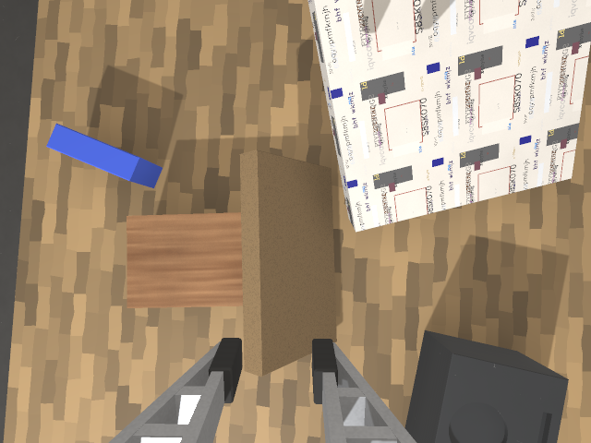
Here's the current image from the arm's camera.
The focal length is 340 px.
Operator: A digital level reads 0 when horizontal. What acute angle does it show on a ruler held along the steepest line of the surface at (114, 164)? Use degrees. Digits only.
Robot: 0
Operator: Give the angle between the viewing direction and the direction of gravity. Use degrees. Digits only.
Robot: 3
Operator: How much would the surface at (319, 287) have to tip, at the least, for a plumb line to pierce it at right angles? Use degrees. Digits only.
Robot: 52
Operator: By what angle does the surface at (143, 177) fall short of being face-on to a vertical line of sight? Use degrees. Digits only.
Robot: 90
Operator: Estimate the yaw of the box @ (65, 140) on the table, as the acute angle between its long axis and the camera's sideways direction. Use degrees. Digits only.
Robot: 22
